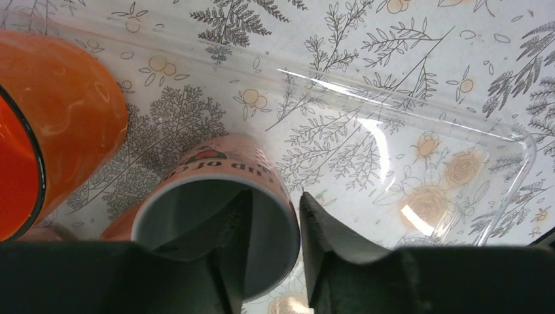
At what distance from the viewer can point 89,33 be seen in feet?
0.535

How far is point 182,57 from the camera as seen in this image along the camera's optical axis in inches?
6.78

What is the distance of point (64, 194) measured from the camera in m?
0.123

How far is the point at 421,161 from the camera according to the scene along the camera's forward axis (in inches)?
8.36

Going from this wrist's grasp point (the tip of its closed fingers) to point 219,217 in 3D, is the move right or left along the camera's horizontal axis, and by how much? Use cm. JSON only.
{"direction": "left", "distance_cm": 1.9}

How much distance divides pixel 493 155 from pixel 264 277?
7.98 inches

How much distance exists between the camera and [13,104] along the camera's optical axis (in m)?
0.093

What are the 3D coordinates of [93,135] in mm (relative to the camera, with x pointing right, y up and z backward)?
(-90, 12, -135)

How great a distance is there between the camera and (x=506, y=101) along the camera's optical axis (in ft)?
0.660

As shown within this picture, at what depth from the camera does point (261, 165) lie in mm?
131

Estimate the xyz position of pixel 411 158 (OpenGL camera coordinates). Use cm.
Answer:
(10.0, 0.1, -21.1)

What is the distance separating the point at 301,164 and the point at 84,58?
0.145 metres

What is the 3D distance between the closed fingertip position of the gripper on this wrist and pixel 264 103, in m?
0.068

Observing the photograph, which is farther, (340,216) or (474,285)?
(340,216)

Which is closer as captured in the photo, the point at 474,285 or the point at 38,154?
the point at 474,285

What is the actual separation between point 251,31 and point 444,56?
5.05 inches

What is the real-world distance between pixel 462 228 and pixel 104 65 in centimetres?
29.7

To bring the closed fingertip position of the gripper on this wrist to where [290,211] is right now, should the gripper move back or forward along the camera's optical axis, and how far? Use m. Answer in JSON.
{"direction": "back", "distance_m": 0.035}

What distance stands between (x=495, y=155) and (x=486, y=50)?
81 millimetres

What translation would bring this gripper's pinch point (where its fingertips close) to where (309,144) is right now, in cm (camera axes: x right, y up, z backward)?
(2.4, 2.9, -5.1)

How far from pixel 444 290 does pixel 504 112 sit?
23.2 cm

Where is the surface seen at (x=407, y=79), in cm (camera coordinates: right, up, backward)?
(8.7, 5.4, -18.9)

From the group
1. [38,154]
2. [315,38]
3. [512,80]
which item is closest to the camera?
[38,154]

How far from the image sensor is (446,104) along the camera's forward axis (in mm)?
198

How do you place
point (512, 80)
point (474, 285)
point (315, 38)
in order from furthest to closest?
point (512, 80) > point (315, 38) > point (474, 285)

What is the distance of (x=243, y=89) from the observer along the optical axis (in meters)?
0.182
